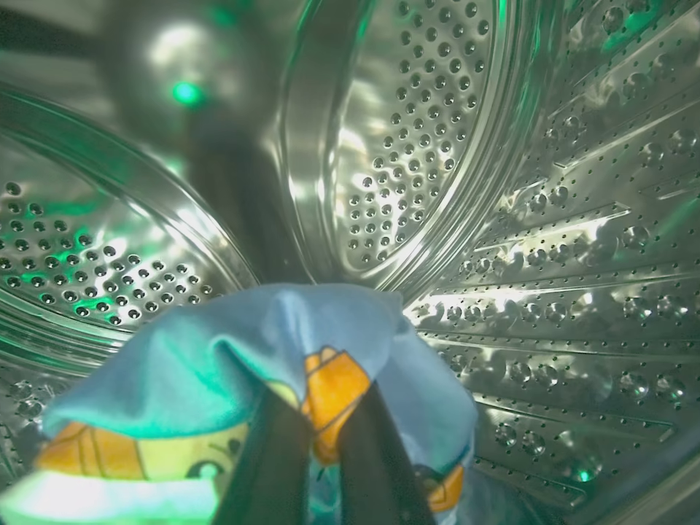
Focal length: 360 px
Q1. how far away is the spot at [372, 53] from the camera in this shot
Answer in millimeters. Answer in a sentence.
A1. From the viewpoint of this photo, the spot at [372, 53] is 252 mm away.

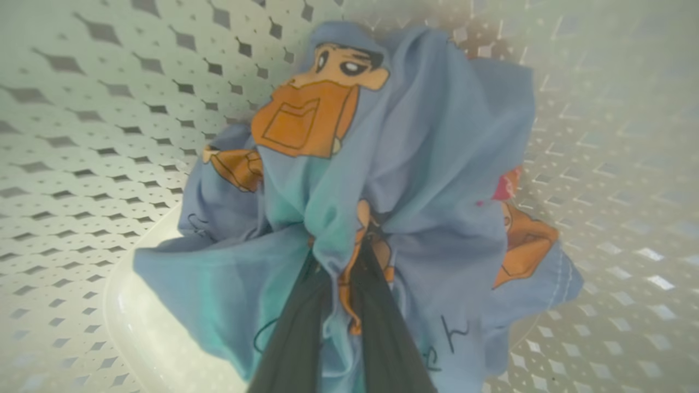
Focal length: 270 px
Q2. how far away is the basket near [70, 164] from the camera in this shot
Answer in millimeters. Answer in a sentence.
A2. From the viewpoint of this photo, the basket near [70, 164] is 83 mm away.

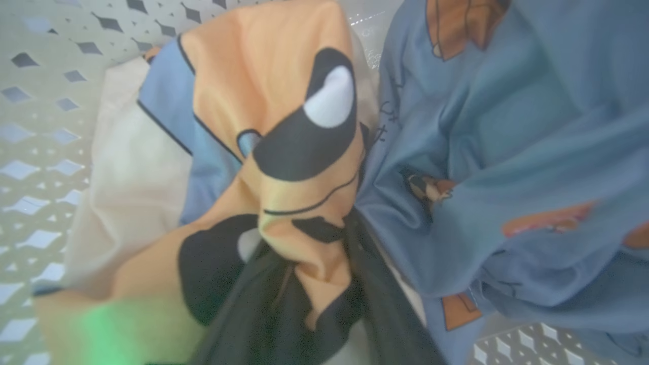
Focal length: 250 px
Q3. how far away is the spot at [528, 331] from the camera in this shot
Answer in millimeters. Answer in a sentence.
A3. From the viewpoint of this photo, the spot at [528, 331] is 117 mm away.

